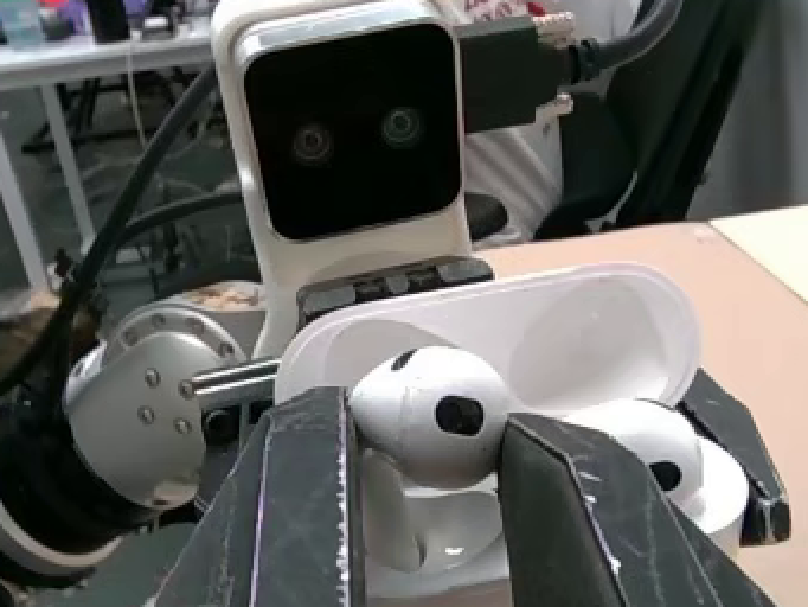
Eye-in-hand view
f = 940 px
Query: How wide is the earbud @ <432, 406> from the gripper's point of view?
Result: 17 mm
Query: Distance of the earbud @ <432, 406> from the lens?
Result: 98 mm
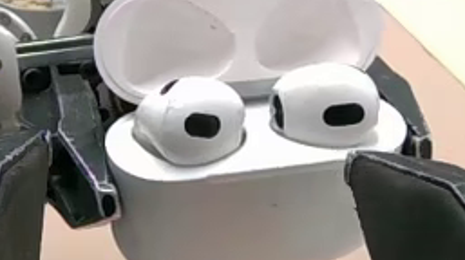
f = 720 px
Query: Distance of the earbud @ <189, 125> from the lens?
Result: 118 mm
